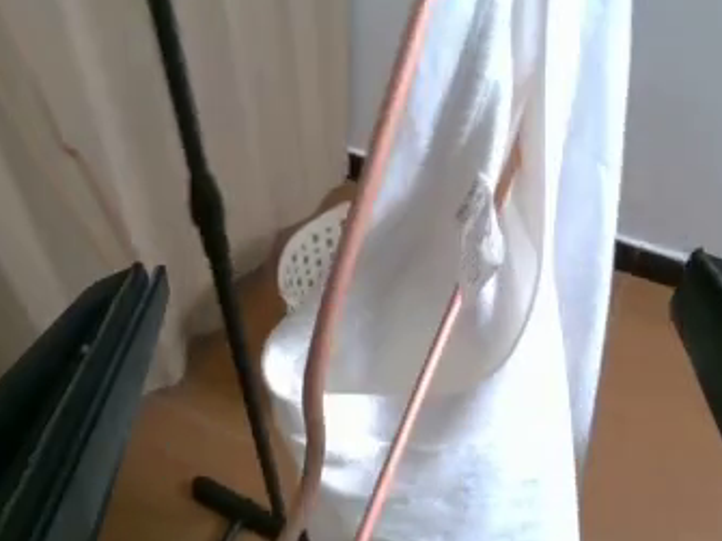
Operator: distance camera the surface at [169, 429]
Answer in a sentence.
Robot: It's roughly 1.46 m from the lens.
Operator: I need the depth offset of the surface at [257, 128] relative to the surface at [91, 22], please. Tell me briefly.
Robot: Close to 0.51 m.
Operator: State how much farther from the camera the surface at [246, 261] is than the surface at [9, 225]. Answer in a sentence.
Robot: Depth difference is 0.71 m.
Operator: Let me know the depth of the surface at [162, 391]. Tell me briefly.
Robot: Looks like 1.52 m.
